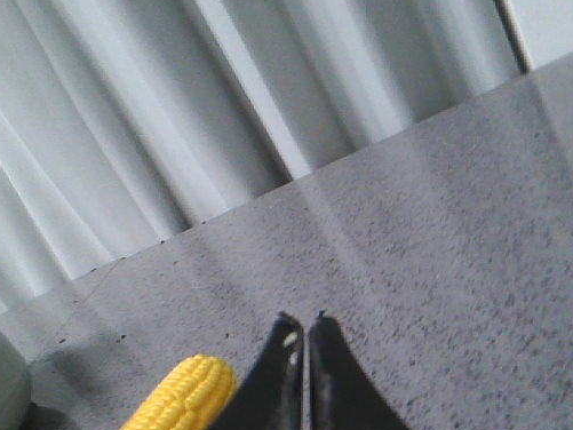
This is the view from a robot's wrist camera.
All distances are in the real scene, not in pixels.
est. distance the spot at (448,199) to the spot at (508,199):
2.1 inches
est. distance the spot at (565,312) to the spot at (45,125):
25.5 inches
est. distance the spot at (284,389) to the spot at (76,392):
16.0 inches
